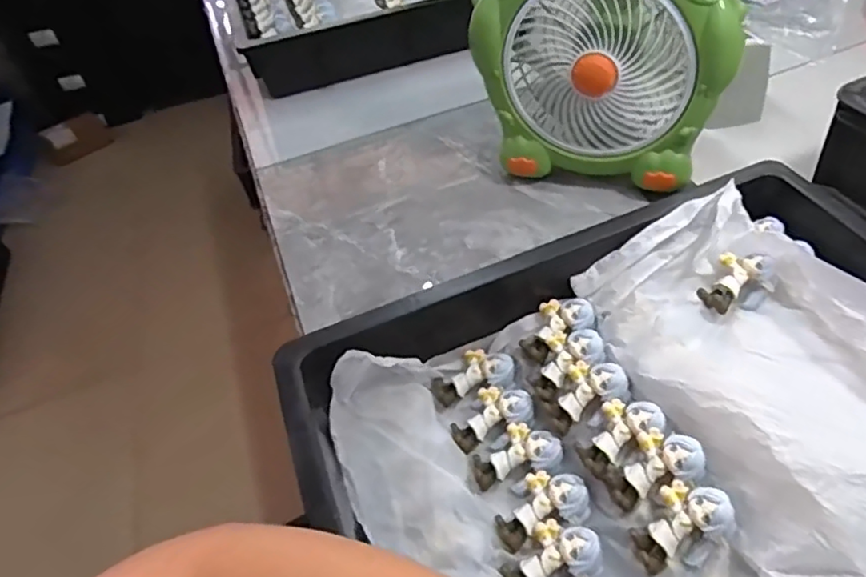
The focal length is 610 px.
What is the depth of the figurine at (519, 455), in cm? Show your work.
Edge pixels: (471, 471), (560, 441)
Physical size ~ 6.6 cm
Apparent size = sqrt((560 - 471)**2 + (471 - 441)**2) = 94 px
Distance = focal length * physical size / apparent size = 610 * 6.6 / 94 = 42.8 cm
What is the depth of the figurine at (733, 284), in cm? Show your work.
Edge pixels: (759, 255), (719, 314)
Physical size ~ 5.5 cm
Apparent size = sqrt((759 - 719)**2 + (314 - 255)**2) = 71 px
Distance = focal length * physical size / apparent size = 610 * 5.5 / 71 = 47.3 cm
